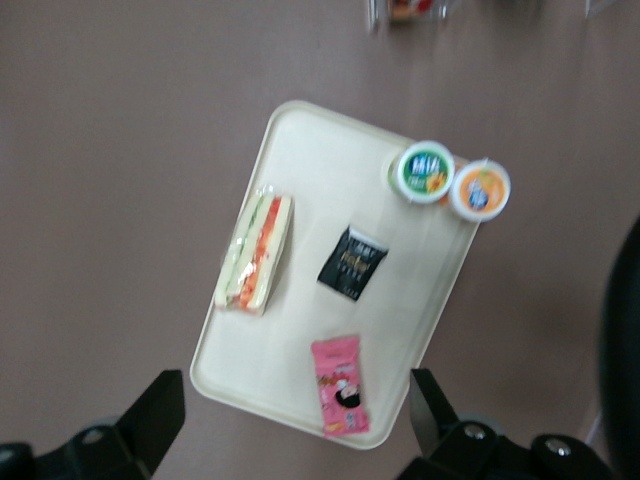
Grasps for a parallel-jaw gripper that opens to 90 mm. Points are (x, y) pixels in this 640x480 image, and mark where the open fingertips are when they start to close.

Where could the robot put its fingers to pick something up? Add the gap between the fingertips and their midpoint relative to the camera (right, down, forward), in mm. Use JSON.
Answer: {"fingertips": [[432, 213], [455, 150]], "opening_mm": 66, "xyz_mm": [122, -60, 394]}

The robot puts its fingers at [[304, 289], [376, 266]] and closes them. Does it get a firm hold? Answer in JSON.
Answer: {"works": false, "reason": "finger_hits_object"}

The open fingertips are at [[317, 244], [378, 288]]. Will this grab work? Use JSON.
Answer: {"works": true}

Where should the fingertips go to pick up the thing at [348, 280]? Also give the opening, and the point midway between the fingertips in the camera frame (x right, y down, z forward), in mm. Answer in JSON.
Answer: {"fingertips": [[324, 245], [377, 276]], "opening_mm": 74, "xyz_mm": [32, 24, 458]}

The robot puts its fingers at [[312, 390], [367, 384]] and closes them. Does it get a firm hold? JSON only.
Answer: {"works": true}

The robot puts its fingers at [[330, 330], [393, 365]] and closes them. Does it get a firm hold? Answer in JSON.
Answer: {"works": false, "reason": "slips"}

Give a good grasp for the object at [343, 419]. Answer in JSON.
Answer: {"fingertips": [[311, 383], [367, 378]]}

